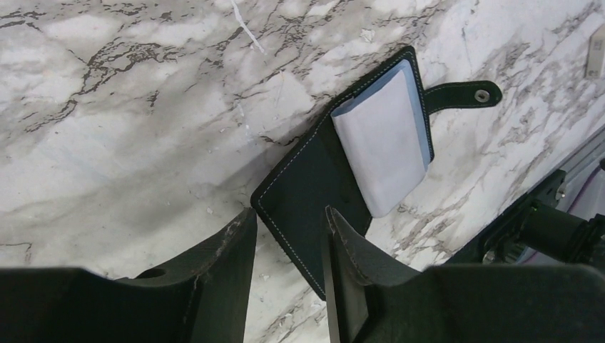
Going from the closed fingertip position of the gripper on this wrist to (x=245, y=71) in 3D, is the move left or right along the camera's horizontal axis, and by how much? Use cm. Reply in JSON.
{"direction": "left", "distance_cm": 2.4}

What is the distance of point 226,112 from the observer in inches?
6.35

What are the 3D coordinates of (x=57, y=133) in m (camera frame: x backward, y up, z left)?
(-0.126, 0.017, 0.102)

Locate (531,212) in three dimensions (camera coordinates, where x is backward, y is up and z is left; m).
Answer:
(-0.412, -0.050, -0.304)

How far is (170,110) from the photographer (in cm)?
14.6

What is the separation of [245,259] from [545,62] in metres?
0.377

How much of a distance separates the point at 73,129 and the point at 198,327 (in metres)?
0.112

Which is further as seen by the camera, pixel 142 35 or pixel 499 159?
pixel 499 159

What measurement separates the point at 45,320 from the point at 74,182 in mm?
130

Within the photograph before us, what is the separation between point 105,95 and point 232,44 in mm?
61

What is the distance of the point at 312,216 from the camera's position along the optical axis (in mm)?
202

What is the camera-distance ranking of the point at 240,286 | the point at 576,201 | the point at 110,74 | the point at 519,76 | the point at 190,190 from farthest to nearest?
1. the point at 576,201
2. the point at 519,76
3. the point at 190,190
4. the point at 110,74
5. the point at 240,286

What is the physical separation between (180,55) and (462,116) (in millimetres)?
241

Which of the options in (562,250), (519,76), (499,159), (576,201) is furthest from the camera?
(576,201)

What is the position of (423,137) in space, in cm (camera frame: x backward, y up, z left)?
(-23.5, 2.9, -9.0)

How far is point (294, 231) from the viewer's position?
195mm

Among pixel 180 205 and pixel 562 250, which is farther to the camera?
pixel 562 250

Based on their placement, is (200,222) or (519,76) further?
(519,76)

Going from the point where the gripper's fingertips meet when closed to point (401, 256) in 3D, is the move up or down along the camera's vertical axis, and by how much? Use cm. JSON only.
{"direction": "down", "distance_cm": 6.2}

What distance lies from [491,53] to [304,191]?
21.3 centimetres

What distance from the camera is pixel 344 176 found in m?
0.212

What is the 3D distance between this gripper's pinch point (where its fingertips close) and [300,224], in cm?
5.0

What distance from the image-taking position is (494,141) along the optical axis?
32.4 centimetres

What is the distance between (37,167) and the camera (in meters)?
0.127

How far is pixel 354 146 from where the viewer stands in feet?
0.658

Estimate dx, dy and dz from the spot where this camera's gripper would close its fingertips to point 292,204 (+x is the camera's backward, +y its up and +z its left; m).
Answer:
(-0.041, 0.001, 0.000)

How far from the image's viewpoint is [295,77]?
175mm
